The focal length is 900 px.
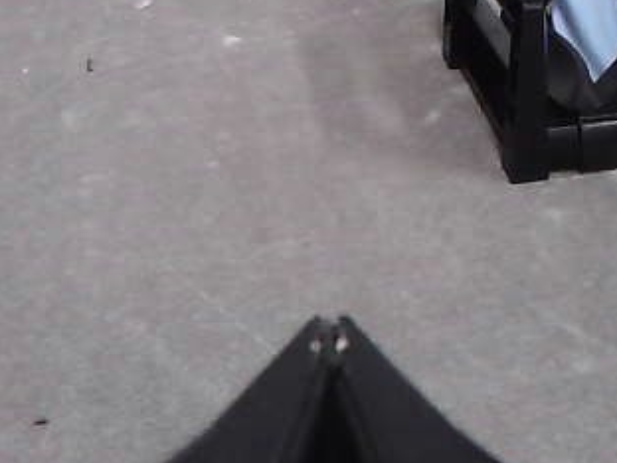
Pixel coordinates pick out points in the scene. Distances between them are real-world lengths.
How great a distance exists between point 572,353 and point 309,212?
0.386 feet

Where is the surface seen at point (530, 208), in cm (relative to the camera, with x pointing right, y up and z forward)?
(8.7, 0.9, 34.8)

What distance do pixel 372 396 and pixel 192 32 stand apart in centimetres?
42.0

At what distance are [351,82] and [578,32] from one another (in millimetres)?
110

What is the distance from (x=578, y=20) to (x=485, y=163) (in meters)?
0.092

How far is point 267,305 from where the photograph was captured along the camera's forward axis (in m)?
0.313

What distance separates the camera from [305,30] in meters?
0.492

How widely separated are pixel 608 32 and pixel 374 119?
11.3 cm

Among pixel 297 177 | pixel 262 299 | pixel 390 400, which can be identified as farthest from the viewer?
pixel 297 177

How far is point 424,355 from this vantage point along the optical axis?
0.289 m

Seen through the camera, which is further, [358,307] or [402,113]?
[402,113]

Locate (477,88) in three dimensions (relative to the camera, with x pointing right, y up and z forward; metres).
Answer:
(0.079, 0.067, 0.416)

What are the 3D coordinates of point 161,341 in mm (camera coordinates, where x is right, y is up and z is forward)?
(-49, -36, 302)

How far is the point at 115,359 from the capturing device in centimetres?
29.7

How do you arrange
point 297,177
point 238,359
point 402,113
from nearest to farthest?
point 238,359 < point 297,177 < point 402,113

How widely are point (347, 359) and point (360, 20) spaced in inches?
16.11

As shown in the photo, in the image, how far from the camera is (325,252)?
0.335 metres

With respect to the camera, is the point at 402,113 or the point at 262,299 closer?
the point at 262,299

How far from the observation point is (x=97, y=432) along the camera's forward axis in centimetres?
27.4

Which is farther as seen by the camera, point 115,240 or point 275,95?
point 275,95

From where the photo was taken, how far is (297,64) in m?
0.461

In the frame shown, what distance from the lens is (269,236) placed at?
344 mm

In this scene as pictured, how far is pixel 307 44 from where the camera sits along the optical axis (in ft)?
1.567
